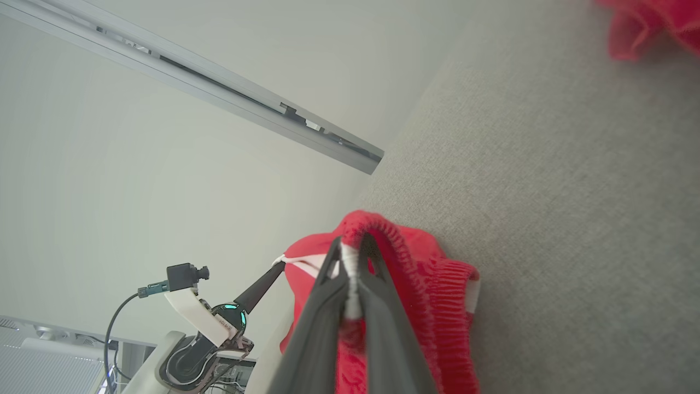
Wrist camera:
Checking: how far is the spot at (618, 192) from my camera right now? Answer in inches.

The camera is 4.3 in from the spot at (618, 192).

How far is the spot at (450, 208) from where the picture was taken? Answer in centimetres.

It's about 20.9 cm away.

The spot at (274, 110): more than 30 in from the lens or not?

no

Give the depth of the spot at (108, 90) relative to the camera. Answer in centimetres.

Close to 55.5 cm.

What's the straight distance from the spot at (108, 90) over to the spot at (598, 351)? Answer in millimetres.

My estimate is 830 mm.

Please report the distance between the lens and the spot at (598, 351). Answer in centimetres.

Close to 9.8 cm.

